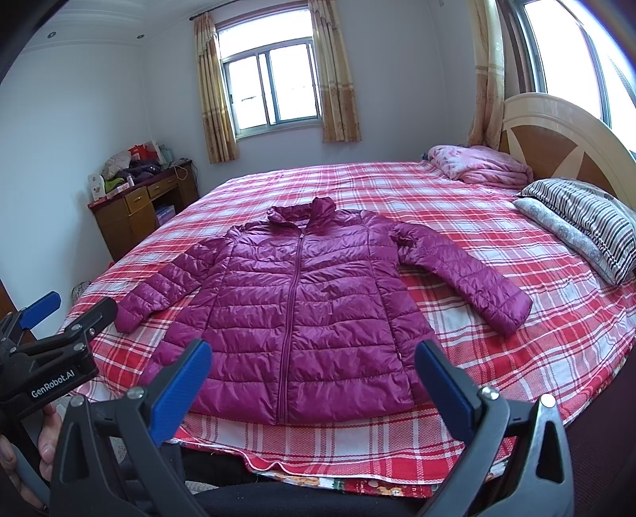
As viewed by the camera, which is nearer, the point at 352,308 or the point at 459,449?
the point at 459,449

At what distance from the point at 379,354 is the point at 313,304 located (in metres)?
0.15

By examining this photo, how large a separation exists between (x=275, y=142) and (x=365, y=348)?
8.005ft

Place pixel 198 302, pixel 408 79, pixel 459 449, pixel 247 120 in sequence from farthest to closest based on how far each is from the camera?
pixel 247 120 > pixel 408 79 > pixel 198 302 > pixel 459 449

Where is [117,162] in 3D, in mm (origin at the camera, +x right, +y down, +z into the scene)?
(-1877, -1051, 1630)

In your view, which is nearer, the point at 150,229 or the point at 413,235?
the point at 413,235

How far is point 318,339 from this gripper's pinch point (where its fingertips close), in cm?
23.5

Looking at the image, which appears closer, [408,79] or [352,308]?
[352,308]

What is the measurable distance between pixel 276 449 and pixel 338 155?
2435 mm

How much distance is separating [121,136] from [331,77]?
2.29m

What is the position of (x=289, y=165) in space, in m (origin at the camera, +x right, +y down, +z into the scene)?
(-0.222, -1.103, 2.367)

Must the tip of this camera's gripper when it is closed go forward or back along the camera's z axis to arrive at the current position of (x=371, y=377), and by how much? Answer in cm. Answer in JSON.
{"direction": "forward", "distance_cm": 17.1}

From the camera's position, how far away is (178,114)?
209.1 centimetres

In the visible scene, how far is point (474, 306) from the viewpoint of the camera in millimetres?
349

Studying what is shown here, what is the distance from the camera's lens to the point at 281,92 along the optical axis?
2018 millimetres

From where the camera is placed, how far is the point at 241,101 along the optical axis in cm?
211.0

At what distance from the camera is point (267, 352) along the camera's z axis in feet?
1.15

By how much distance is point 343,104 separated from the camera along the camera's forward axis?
1.86 metres

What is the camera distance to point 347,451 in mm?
260

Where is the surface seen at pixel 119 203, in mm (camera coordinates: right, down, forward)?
(-1611, -575, 1530)

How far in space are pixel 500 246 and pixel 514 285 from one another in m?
0.17

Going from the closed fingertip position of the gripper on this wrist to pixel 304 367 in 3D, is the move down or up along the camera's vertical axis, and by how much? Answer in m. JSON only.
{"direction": "down", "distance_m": 0.098}

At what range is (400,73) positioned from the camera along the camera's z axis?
5.395 feet

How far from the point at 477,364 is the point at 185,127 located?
3.13 meters

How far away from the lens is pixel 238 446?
0.928 feet

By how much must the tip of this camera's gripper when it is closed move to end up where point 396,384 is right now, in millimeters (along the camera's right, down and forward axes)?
(113, 114, 157)

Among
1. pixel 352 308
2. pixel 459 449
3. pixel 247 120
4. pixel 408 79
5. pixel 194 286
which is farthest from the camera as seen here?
pixel 247 120
